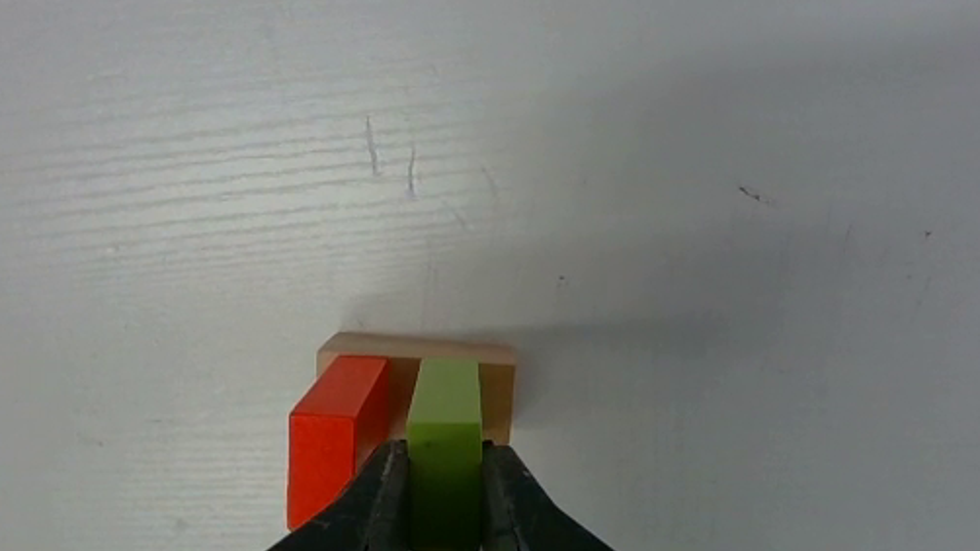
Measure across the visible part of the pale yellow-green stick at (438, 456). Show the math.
True size ≈ 1.3 cm
Edges: (408, 456), (481, 456)
Size in the image = 481 − 408 = 73 px
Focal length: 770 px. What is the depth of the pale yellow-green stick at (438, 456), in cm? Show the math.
Distance from the camera = focal length × true size ÷ size in the image = 770 × 1.3 ÷ 73 = 13.7 cm
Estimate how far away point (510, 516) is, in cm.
10.2
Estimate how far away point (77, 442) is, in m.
0.228
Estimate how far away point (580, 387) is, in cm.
21.4
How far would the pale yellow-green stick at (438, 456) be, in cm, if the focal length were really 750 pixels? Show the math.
Distance from the camera = focal length × true size ÷ size in the image = 750 × 1.3 ÷ 73 = 13.4 cm
